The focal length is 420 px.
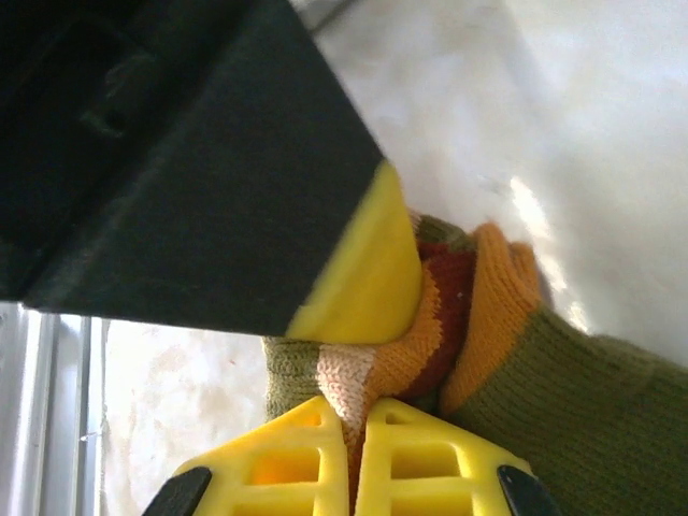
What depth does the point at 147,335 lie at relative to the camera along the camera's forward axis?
0.585 feet

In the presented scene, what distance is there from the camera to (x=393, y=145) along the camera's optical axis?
0.137 meters

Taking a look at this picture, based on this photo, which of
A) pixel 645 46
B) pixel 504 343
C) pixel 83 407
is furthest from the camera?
pixel 83 407

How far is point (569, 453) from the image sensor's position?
83mm

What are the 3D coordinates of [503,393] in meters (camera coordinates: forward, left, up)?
(0.084, -0.032, -0.026)

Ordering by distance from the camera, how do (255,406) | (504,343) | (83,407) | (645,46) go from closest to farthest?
(504,343) < (645,46) < (255,406) < (83,407)

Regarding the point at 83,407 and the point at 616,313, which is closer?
the point at 616,313

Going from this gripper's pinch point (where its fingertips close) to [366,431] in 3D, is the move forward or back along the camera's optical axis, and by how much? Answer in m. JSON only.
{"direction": "back", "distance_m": 0.017}

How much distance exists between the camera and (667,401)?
0.078m

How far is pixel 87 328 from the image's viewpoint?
205mm

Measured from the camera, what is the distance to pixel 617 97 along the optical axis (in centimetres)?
10.5

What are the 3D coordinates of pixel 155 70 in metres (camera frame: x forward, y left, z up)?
(0.061, 0.028, 0.028)

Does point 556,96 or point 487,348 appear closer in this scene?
point 487,348

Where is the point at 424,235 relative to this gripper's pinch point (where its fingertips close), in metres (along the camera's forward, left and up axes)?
(0.007, -0.018, 0.042)

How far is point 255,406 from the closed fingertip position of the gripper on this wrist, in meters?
0.056

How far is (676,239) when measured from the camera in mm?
91

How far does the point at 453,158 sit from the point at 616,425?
79 mm

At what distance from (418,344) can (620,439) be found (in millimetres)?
42

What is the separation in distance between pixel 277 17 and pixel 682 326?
9.8 centimetres

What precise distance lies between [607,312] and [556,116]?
0.053m

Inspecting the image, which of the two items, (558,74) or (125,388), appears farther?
(125,388)

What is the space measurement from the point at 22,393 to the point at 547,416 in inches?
9.68

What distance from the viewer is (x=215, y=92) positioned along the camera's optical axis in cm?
6.0

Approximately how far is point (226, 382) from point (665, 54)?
15.9cm

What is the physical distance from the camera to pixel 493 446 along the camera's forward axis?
71 millimetres

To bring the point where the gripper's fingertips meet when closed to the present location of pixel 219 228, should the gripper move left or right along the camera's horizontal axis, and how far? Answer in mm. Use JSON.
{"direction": "left", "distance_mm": 19}

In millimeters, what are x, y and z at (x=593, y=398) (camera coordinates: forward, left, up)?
(80, -48, -26)
